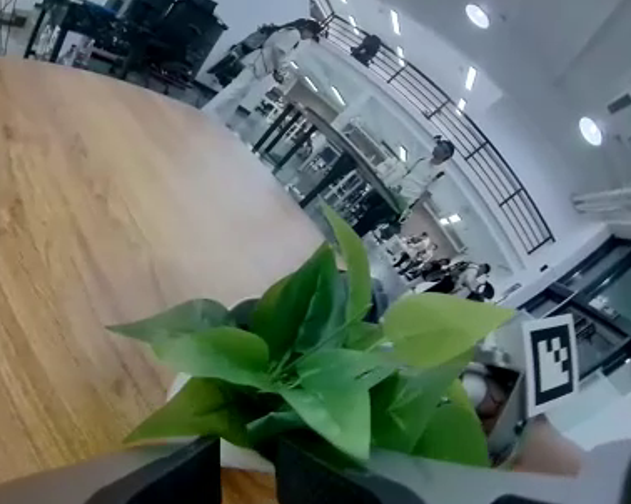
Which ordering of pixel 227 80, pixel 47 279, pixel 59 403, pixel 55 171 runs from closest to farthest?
pixel 59 403
pixel 47 279
pixel 55 171
pixel 227 80

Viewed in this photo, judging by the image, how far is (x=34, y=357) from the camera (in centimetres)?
8.3

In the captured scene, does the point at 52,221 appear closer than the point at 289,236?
Yes

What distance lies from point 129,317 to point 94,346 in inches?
1.58

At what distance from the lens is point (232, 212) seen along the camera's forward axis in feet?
1.45

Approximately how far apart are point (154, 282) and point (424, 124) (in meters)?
6.99

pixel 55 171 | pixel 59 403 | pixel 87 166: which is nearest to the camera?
pixel 59 403

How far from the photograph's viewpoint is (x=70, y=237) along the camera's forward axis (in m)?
0.16

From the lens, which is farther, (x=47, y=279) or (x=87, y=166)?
(x=87, y=166)

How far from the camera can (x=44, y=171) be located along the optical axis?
17.4 cm

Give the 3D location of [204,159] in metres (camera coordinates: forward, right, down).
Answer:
(0.518, -0.231, -0.213)

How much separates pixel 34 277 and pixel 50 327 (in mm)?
46

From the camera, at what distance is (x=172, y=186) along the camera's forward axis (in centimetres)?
34.8

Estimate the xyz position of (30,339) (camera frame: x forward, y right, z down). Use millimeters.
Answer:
(88, -177, 46)

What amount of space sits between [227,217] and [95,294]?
28.1cm

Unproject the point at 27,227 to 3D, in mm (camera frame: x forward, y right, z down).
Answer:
(128, -232, -38)

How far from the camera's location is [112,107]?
37.6cm

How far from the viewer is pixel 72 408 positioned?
0.278ft

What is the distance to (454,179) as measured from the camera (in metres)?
5.92

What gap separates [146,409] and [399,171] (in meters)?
1.77

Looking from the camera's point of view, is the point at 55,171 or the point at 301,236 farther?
the point at 301,236

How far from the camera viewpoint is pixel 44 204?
154mm

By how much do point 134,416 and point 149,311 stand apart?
93 mm
